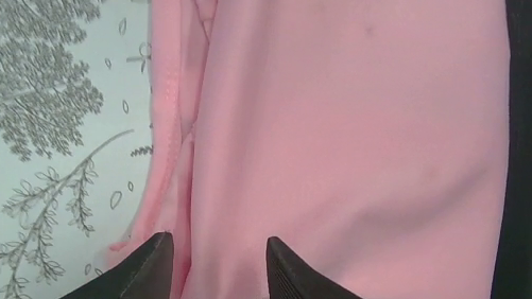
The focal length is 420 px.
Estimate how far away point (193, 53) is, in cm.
20.7
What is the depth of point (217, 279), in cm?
17.5
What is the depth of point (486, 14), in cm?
22.3
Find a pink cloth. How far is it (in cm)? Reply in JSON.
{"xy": [330, 69], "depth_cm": 20.3}
